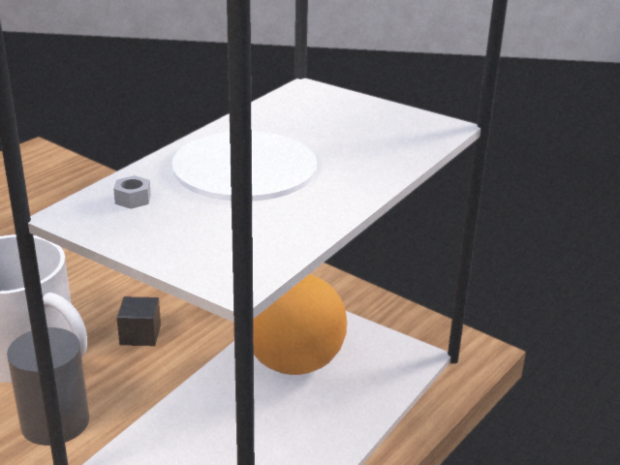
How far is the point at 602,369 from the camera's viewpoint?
2.060 m

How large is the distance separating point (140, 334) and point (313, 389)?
150 millimetres

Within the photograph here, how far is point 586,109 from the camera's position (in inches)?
132.43

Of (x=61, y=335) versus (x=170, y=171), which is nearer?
(x=170, y=171)

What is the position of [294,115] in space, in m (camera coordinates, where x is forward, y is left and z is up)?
(0.636, 0.011, 0.082)

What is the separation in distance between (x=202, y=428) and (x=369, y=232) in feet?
6.341

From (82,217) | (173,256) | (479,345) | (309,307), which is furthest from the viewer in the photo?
(479,345)

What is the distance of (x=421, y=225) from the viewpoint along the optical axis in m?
2.602

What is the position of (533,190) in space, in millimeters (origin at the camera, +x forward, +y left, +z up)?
(2803, -689, 130)

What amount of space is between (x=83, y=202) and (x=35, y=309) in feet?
0.226

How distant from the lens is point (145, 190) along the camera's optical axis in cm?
51.6

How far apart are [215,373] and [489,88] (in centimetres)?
29.7

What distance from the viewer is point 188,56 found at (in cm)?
374.7

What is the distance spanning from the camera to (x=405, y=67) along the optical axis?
3.702m

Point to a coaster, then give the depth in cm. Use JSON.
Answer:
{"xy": [270, 166], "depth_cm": 55.9}

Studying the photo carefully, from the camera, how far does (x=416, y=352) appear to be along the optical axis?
2.400 ft

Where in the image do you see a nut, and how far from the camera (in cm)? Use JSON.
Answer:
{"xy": [132, 192], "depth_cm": 51.2}

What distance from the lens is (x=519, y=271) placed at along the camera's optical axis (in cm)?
240.3

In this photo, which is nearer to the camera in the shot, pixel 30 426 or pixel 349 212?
pixel 349 212
